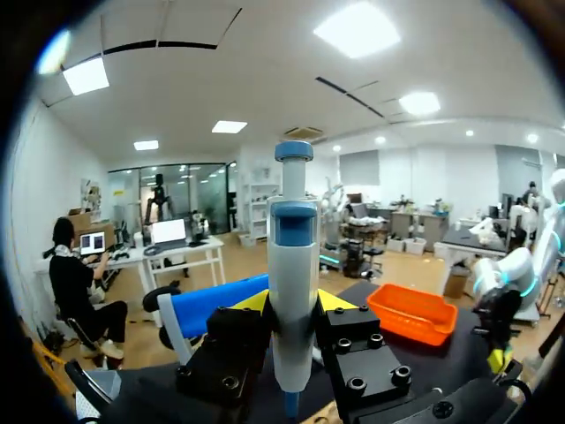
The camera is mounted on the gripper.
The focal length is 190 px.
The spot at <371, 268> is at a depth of 2.60 m.
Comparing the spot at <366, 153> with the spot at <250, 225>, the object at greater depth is the spot at <366, 153>.
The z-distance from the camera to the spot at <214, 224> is 5.62 m.
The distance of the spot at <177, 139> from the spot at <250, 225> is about 2.80 m.
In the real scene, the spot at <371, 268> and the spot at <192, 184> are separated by 5.26 m, point to point.
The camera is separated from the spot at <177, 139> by 3.43 m.
